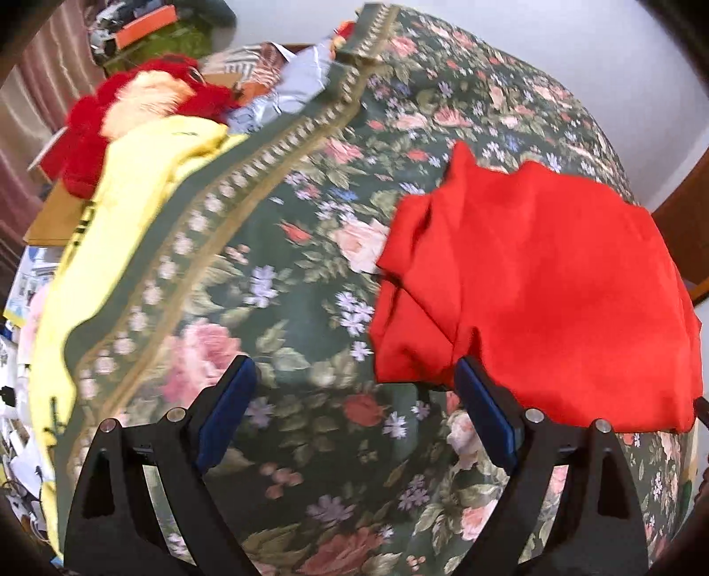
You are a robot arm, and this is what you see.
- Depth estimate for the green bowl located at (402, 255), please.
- I can't spot any green bowl.
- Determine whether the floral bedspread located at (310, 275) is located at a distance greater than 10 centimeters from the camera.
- yes
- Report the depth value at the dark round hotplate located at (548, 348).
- I can't see the dark round hotplate here.
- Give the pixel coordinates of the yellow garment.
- (133, 186)
